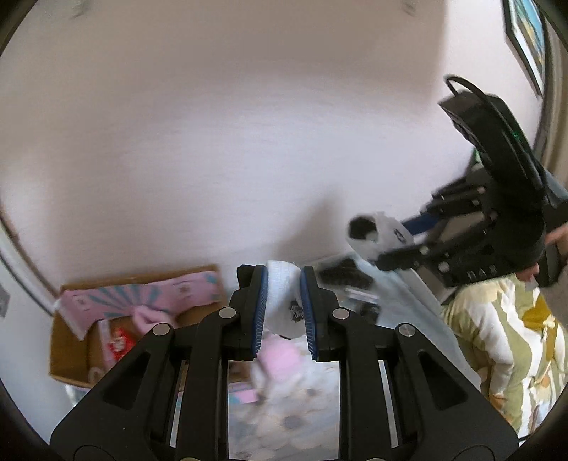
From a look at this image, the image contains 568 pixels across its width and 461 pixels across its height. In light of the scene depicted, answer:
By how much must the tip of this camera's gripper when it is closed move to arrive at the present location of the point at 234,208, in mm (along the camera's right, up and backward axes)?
(-65, 66, -163)

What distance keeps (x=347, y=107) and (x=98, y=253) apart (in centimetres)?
38.6

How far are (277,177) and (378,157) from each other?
6.61 inches

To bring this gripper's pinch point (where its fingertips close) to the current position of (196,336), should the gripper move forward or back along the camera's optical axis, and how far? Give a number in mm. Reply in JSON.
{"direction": "back", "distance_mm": 63}

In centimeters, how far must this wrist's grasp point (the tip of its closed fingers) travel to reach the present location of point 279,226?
21.6

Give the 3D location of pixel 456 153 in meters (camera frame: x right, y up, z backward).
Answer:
(0.415, 0.186, -0.375)

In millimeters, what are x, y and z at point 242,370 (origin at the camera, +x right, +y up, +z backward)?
(-55, -190, -251)

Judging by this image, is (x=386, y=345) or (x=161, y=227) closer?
(x=386, y=345)

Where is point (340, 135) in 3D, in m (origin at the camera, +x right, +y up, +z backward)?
(0.082, 0.134, -0.278)

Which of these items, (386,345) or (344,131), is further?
(344,131)

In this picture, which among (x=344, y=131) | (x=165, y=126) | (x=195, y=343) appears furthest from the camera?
(x=344, y=131)

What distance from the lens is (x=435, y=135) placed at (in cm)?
31.8

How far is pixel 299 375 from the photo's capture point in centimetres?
25.6

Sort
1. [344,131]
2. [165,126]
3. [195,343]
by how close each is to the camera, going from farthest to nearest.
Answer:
[344,131]
[165,126]
[195,343]

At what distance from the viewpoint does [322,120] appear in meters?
0.260

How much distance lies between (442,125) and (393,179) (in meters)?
0.174

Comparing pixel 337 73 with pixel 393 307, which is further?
pixel 393 307

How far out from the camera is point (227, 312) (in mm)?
81

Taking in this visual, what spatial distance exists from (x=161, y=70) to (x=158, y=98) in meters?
0.031

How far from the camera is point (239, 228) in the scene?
31.5 cm

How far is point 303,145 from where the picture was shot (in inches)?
10.86

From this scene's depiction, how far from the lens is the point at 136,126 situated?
17.2 cm

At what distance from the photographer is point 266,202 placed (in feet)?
1.014

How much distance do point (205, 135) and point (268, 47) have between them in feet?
0.412

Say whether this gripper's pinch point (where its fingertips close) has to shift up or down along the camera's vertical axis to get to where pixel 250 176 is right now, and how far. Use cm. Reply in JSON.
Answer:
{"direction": "up", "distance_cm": 10.6}

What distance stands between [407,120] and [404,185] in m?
0.130

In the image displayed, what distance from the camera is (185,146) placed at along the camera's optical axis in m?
0.214
